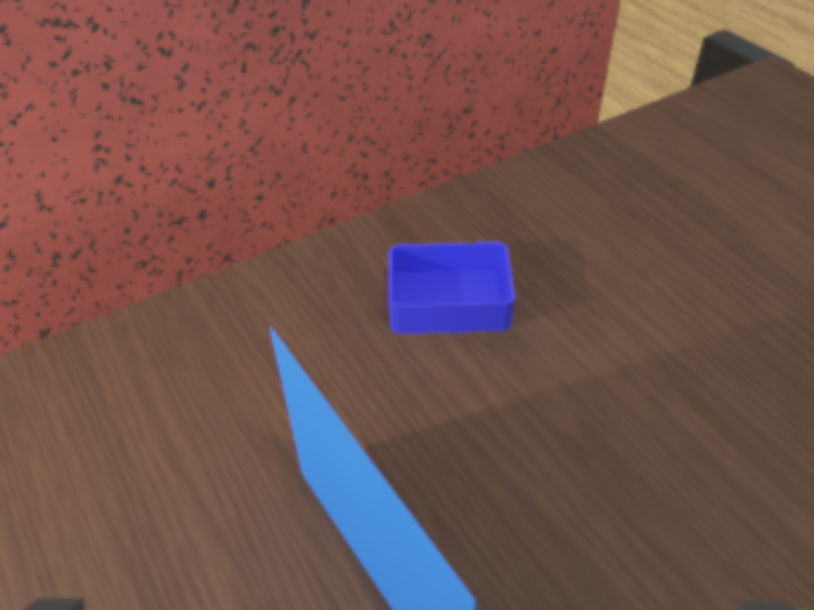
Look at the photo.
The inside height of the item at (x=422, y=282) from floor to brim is 1.9 centimeters.
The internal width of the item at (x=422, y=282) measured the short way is 4.8 centimeters.
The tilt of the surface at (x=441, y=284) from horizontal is 0 degrees.
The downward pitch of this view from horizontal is 44 degrees.
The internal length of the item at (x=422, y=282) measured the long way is 6.5 centimeters.
